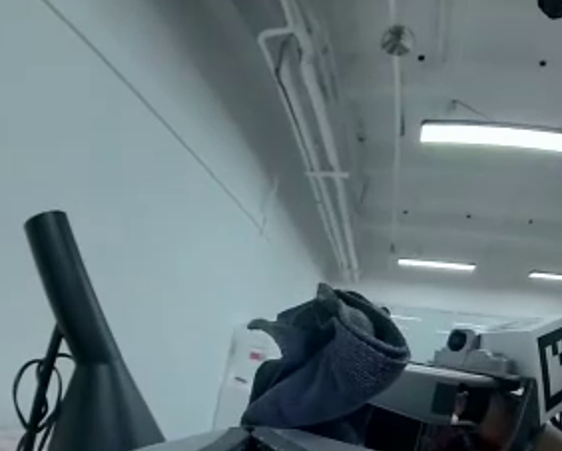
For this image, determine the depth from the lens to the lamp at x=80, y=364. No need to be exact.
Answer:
It's roughly 22 cm from the lens.
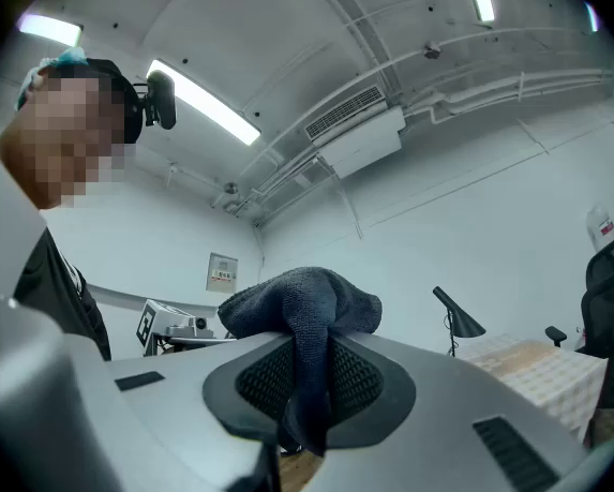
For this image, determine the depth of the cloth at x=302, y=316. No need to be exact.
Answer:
It's roughly 9 cm from the lens.
